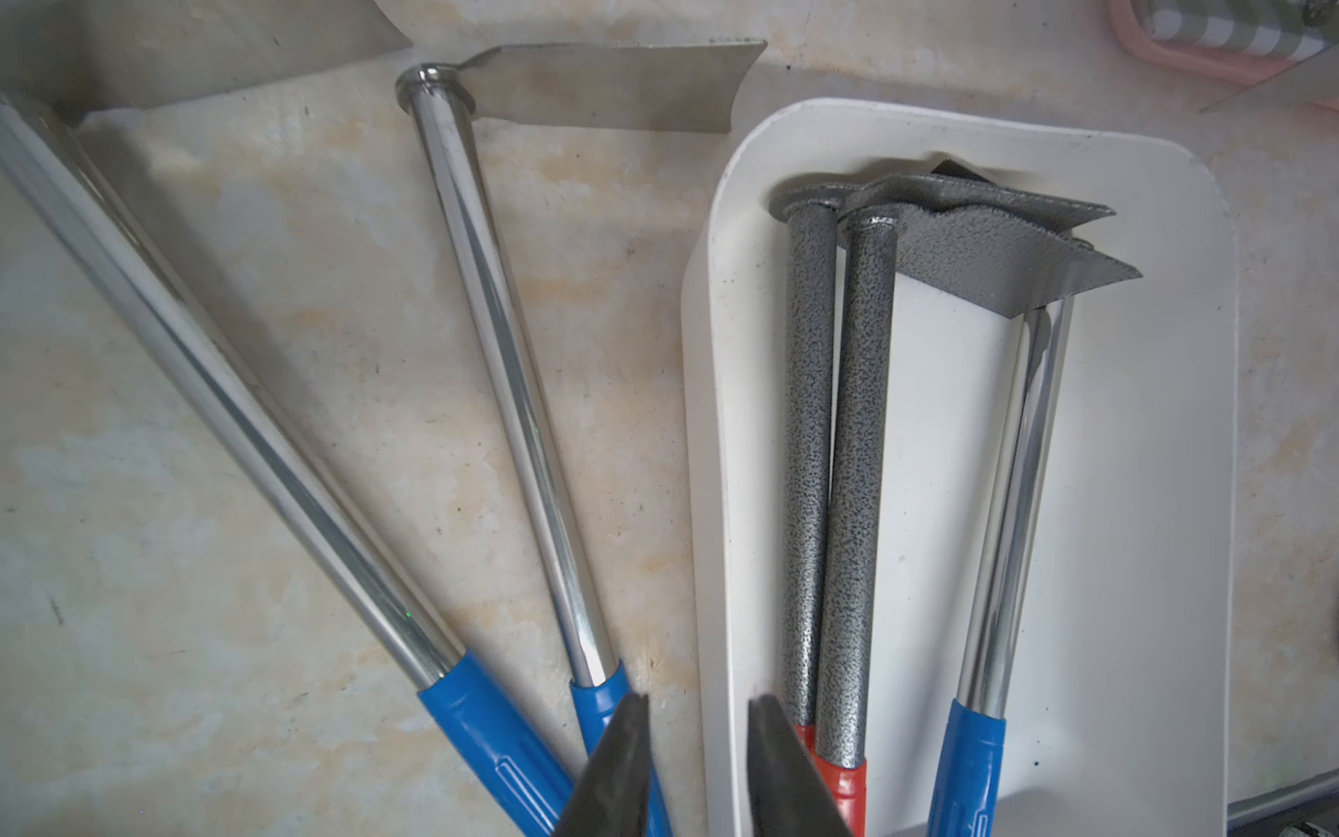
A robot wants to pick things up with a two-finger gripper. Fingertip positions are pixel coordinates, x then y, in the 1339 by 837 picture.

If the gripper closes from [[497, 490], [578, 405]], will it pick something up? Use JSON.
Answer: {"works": true}

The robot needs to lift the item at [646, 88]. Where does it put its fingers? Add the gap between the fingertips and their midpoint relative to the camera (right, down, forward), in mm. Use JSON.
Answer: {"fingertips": [[479, 428], [574, 402]], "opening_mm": 42, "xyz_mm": [-67, -7, 209]}

